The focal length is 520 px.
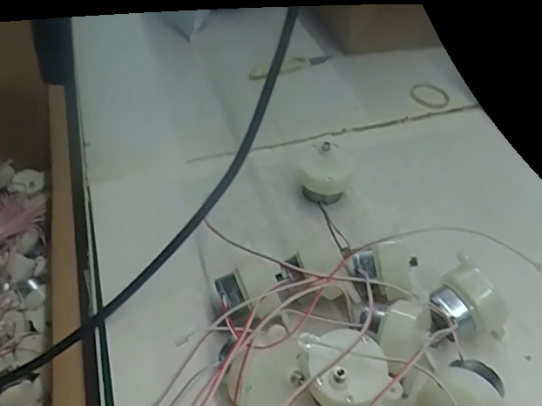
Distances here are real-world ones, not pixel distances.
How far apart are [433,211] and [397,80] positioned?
13.9 centimetres

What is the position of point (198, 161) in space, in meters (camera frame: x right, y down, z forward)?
(-0.048, -0.027, 0.344)

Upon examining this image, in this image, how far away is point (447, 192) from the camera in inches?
12.59

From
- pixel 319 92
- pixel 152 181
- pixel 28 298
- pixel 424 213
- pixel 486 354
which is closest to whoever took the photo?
pixel 486 354

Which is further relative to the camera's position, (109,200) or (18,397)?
(18,397)

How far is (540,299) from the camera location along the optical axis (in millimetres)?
265

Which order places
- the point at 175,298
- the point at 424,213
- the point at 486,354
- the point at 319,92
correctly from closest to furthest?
the point at 486,354 → the point at 175,298 → the point at 424,213 → the point at 319,92

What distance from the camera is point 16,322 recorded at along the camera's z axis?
17.90 inches

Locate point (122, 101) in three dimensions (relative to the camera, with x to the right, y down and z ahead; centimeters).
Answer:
(-12.2, -8.4, 42.9)

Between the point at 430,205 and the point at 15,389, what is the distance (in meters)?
0.359

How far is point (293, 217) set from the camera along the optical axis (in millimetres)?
304

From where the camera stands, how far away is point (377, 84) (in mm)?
404

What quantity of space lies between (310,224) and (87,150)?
162 millimetres

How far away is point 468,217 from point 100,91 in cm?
27.4

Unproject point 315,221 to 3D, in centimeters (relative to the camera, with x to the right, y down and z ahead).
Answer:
(2.6, 1.1, 30.3)

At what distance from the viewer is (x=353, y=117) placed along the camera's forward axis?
375 mm

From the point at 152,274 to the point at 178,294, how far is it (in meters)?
0.018

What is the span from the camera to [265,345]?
205 millimetres

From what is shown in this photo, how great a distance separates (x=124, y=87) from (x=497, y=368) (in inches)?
12.86

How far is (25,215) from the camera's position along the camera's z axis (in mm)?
535

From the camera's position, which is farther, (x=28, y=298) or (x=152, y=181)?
(x=28, y=298)

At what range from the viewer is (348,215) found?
1.003 ft

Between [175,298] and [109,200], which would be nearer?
[175,298]
